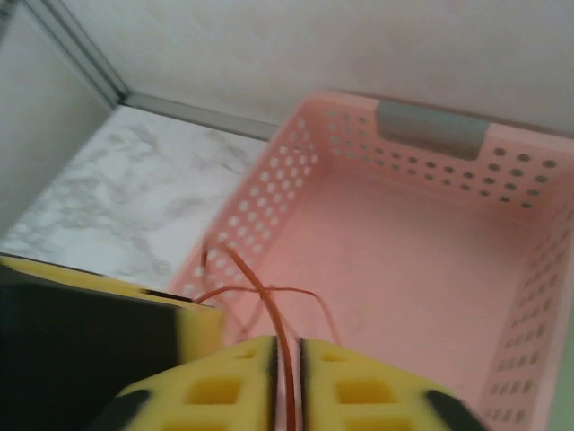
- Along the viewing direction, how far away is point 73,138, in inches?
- About 20.4 inches
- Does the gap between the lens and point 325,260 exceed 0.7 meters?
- No
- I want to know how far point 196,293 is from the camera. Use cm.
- About 25.8 centimeters
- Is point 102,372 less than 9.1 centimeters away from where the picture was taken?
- Yes
